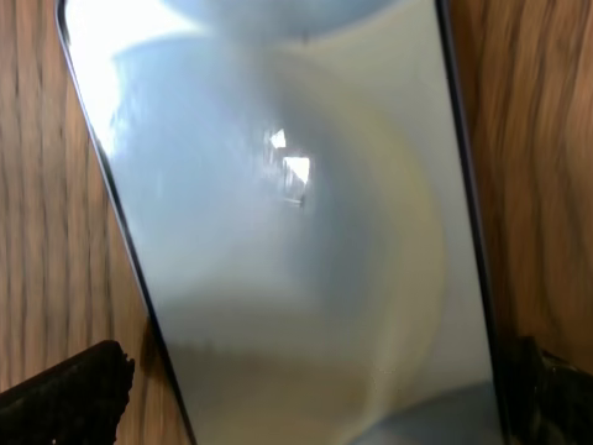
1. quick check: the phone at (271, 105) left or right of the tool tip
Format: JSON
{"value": "left"}
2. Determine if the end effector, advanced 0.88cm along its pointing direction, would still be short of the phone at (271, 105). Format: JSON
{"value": true}
